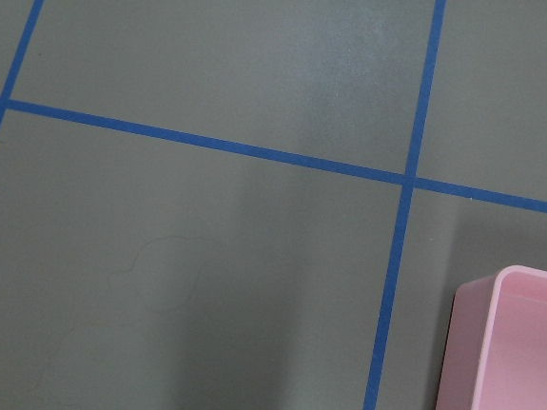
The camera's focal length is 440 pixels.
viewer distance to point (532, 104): 41 cm
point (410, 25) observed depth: 43 cm
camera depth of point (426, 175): 40 cm
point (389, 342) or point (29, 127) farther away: point (29, 127)
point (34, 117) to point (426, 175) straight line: 38 cm
